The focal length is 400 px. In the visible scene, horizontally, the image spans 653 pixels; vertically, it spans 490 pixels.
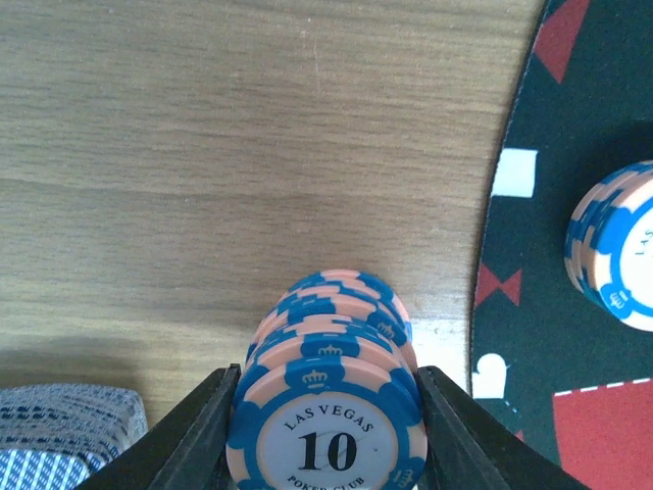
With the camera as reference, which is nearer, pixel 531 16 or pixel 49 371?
pixel 531 16

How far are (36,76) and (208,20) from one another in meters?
0.044

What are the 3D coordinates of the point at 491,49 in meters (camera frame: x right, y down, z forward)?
(0.039, -0.047, 0.094)

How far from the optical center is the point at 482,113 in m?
0.098

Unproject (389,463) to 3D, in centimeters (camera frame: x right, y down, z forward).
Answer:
(1.3, 4.3, 7.9)

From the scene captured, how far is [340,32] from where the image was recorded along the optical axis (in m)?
0.093

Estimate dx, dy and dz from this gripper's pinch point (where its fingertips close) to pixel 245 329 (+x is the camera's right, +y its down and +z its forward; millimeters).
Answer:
(-23, -12, 18)

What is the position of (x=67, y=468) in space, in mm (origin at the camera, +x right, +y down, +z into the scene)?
(-60, 51, 92)

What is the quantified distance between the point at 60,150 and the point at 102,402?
6.7cm

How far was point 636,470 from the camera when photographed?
0.409ft

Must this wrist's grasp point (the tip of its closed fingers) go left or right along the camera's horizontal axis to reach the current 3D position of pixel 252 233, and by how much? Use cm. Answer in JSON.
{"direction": "left", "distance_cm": 2.0}

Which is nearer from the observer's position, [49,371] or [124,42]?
[124,42]

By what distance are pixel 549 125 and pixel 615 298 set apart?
44mm

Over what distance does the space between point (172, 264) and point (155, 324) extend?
0.019 meters

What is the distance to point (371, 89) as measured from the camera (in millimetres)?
96

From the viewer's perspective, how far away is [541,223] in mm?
103

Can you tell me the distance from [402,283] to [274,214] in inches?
1.54

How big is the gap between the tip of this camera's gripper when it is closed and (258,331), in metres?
0.022

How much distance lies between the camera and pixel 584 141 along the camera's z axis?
0.097m

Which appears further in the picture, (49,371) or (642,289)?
(49,371)

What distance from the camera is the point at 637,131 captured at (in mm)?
97

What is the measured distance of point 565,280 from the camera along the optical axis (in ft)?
0.352

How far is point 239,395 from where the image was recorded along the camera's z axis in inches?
3.09

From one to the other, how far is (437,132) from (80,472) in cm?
11.7

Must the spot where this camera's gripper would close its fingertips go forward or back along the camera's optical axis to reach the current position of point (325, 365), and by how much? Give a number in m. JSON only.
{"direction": "back", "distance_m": 0.022}
